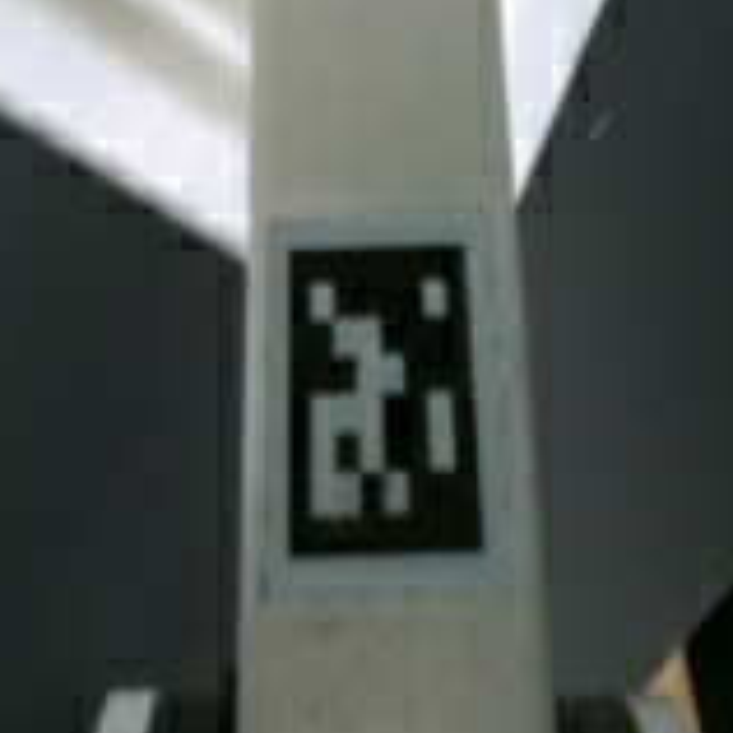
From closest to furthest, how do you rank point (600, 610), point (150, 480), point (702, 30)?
1. point (702, 30)
2. point (150, 480)
3. point (600, 610)

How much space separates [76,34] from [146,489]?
0.116 m

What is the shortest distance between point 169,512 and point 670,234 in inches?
6.99

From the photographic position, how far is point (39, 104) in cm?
17.1

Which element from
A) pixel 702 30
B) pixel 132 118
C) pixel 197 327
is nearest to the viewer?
pixel 132 118

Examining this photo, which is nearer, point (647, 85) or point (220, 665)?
point (647, 85)

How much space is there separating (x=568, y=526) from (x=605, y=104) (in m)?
0.099

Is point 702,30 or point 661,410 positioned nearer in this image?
point 702,30

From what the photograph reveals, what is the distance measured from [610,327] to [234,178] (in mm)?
127

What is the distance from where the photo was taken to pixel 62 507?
26.6 centimetres

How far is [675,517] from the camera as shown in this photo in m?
0.273

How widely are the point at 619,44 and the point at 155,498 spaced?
0.577 feet

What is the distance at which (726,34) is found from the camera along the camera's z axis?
202mm

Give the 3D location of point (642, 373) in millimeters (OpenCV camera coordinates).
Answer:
(91, 1, 246)

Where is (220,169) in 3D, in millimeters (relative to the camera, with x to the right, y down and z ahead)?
(-36, -27, 179)

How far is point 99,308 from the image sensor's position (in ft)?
0.758

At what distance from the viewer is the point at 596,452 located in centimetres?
26.0

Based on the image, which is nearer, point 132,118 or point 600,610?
point 132,118

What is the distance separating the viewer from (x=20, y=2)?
166 mm

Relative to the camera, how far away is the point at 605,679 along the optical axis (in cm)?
30.9

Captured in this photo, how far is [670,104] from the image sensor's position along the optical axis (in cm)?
21.0

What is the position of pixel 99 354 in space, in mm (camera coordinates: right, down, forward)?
(-88, -2, 238)

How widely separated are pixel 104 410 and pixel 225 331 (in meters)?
0.048
